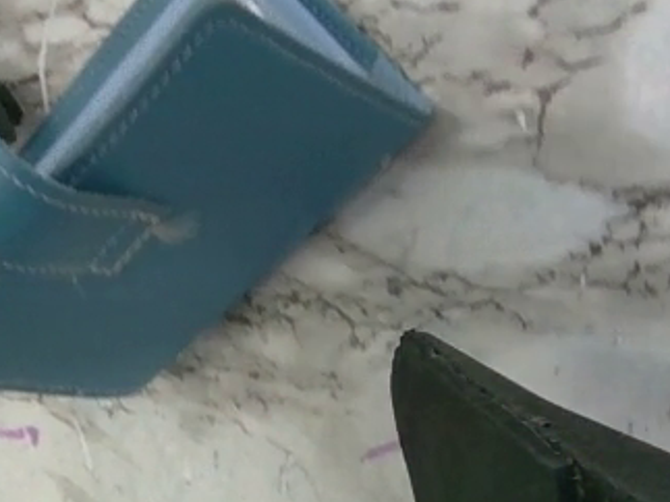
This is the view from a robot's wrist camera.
Ranking the point at (154,361) and the point at (534,428) by depth, the farther comes out as the point at (154,361).
The point at (299,488) is at a depth of 23.5 cm.
In the real scene, the point at (154,361) and the point at (299,488) are separated by 5.0 cm, point to point.
From the point at (594,196) to the point at (339,295) it is 6.3 cm.
